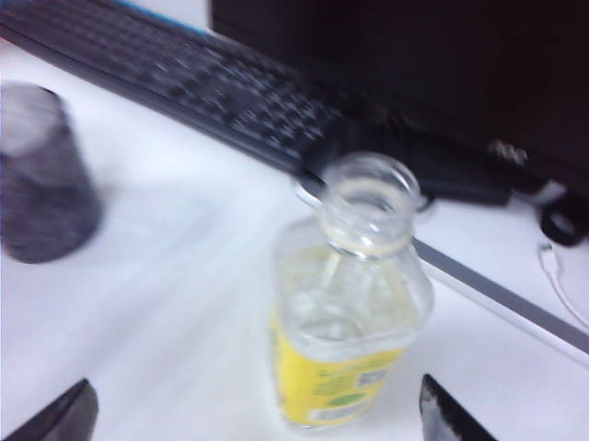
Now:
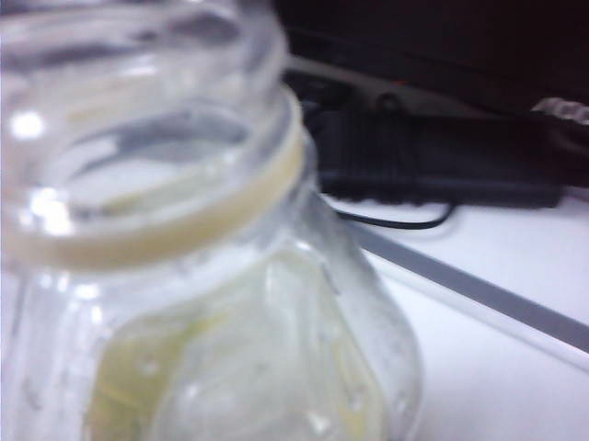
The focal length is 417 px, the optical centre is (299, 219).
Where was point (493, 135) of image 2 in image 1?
[468, 149]
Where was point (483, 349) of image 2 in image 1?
[437, 296]
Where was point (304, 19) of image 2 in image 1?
[341, 61]
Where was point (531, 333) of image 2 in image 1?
[470, 289]
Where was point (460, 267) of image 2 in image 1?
[431, 243]
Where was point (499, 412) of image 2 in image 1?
[441, 333]
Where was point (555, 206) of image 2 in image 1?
[503, 205]
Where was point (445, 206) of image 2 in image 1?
[426, 198]
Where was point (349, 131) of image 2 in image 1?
[363, 137]
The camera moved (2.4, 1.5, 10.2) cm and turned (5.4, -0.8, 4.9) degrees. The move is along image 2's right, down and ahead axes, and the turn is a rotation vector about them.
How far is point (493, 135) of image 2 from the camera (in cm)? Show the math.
Match in image 1: (468, 149)
Lens distortion: small
With the camera's turn undone = (468, 149) rotated by (-5.4, 0.8, -4.9) degrees = (468, 174)
Disparity in y = 174 − 135 = 39 px
Pixels from centre = 174 − 219 = -45 px
Depth = (focal length × move down − pixels from centre × move ahead) ÷ disparity = (417 × 1.5 − (-45) × 10.2) ÷ 39 = (625.5 − (-459)) ÷ 39 = 1084.5 ÷ 39 = 27.8 cm
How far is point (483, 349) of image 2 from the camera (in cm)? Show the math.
Match in image 1: (437, 296)
Lens distortion: small
With the camera's turn undone = (437, 296) rotated by (-5.4, 0.8, -4.9) degrees = (454, 325)
Disparity in x = 454 − 483 = -29 px
Pixels from centre = 454 − 299 = 155 px
Depth = (focal length × move right − pixels from centre × move ahead) ÷ disparity = (417 × 2.4 − 155 × 10.2) ÷ (-29) = (1000.8 − 1581) ÷ (-29) = -580.2 ÷ (-29) = 20.0 cm
